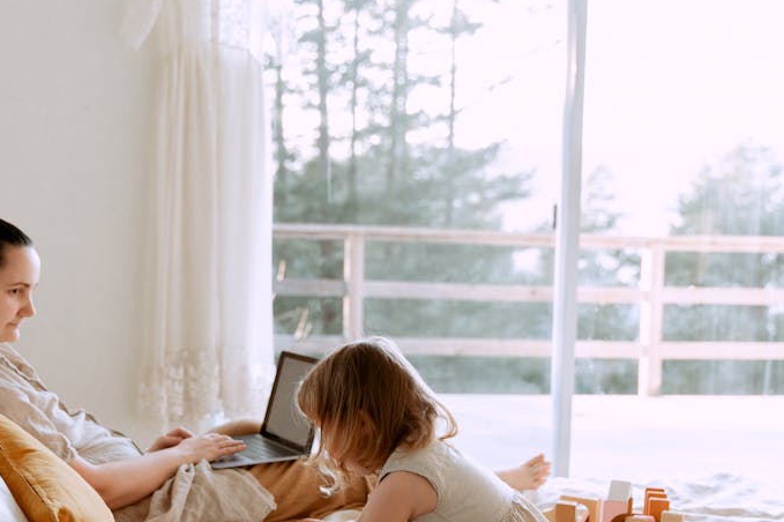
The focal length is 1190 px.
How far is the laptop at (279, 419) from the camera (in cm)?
299.0
